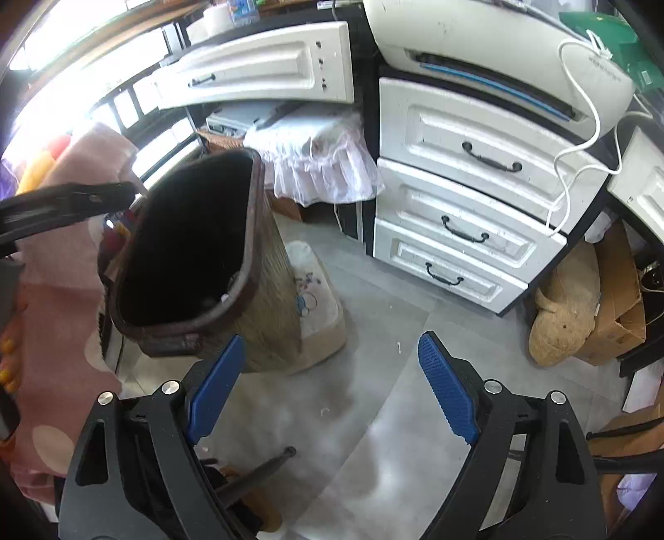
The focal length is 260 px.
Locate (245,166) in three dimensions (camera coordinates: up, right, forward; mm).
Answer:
(159, -135, 356)

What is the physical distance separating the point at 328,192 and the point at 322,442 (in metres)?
0.640

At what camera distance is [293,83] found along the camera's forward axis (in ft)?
1.205

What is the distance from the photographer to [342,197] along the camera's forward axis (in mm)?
575

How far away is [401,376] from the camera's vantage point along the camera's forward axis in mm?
638

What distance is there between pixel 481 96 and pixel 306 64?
0.283 metres

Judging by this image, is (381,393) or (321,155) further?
(381,393)

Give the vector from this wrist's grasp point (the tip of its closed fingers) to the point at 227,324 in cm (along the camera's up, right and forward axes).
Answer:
(-1.3, -9.6, 8.3)

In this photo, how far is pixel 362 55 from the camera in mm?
304

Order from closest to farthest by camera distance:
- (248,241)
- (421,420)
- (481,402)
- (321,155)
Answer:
(481,402), (248,241), (321,155), (421,420)

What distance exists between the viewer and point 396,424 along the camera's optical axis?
1.870 ft

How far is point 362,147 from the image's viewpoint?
0.473m

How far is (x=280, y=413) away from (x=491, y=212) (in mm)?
705

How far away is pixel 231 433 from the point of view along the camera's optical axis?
1.918ft

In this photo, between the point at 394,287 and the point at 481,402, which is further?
the point at 394,287

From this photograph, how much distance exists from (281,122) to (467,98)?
45.3cm

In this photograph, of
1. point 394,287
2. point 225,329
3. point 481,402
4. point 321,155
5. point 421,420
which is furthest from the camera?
point 394,287

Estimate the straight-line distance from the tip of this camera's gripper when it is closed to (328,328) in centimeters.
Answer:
39.6

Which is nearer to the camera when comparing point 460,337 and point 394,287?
point 460,337

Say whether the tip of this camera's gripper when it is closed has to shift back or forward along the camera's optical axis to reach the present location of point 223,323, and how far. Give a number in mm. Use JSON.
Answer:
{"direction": "forward", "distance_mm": 80}

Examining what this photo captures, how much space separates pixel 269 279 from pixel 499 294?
576 mm

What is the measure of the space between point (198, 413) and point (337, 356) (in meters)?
0.661

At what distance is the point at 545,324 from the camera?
0.513 m

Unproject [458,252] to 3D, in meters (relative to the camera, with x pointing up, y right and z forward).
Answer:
(0.039, 0.296, 0.551)

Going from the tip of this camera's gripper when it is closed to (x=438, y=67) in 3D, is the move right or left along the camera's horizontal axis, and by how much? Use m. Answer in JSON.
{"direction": "right", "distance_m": 0.152}

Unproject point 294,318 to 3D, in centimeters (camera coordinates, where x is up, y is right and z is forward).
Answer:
(-8.8, -7.1, 45.1)

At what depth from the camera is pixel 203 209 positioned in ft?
1.363
